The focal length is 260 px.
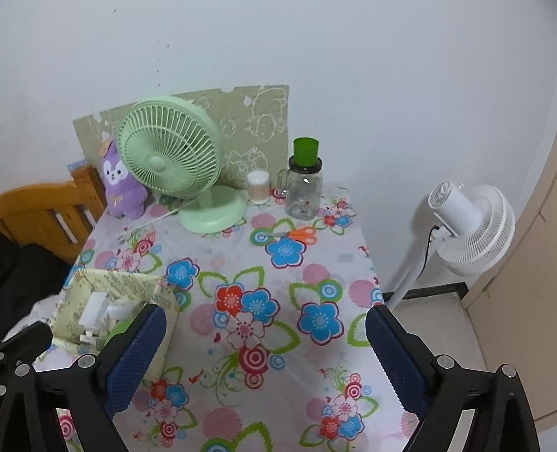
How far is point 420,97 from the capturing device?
1.775 feet

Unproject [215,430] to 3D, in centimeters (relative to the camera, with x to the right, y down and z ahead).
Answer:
(-8.7, 29.6, 27.7)

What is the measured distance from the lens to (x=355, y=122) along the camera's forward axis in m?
0.597

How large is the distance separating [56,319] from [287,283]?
17.20 inches

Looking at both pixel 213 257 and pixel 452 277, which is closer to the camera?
pixel 213 257

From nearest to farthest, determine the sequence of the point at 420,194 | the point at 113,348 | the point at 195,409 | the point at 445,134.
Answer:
1. the point at 113,348
2. the point at 195,409
3. the point at 445,134
4. the point at 420,194

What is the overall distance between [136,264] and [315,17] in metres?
0.675

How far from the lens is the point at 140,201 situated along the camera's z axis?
607 millimetres

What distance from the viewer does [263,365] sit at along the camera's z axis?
0.361 m

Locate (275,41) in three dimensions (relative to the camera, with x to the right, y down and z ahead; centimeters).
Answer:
(-0.1, -40.2, 45.7)

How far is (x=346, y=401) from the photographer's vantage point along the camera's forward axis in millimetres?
312

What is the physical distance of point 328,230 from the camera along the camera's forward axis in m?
0.583

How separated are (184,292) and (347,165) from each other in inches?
20.62

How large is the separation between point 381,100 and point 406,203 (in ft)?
1.205

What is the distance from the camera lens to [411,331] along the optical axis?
1.104 metres

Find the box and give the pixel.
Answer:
(70, 322)

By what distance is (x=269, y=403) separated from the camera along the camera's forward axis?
1.034 ft

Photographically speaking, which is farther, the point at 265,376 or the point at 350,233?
the point at 350,233
